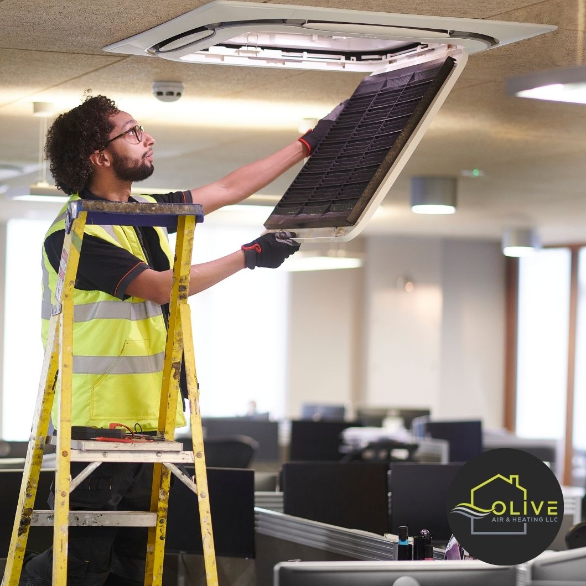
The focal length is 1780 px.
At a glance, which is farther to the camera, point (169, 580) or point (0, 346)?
point (0, 346)

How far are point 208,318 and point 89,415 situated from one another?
14.5 metres

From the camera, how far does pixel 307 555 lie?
5.79 meters

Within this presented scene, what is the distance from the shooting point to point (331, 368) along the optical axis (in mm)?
20586

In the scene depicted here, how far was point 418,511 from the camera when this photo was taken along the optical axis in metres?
7.64

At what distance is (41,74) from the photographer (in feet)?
25.3

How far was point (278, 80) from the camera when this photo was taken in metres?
7.69

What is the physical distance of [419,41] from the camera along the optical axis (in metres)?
5.90

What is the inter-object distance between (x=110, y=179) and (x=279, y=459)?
1015 cm

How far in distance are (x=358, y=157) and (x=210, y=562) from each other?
66.4 inches

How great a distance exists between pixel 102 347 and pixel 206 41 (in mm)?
1568

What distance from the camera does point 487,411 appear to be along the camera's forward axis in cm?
2155

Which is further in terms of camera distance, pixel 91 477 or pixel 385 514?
pixel 385 514

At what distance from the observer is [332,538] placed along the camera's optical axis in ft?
18.2

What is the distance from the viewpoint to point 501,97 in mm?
8112

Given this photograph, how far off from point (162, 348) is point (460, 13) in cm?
153

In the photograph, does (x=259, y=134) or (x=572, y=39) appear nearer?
(x=572, y=39)

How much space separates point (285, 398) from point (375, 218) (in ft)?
12.8

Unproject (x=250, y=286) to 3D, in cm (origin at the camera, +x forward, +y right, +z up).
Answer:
(1976, -47, 7)

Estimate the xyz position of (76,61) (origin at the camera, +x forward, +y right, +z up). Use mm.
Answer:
(7183, -875, 935)

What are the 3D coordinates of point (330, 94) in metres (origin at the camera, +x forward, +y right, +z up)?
(8.19, 0.17, 0.91)

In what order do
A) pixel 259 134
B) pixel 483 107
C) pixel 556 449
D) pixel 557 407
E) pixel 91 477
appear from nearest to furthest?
1. pixel 91 477
2. pixel 483 107
3. pixel 259 134
4. pixel 556 449
5. pixel 557 407

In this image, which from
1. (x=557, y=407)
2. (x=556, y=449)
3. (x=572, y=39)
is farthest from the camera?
(x=557, y=407)
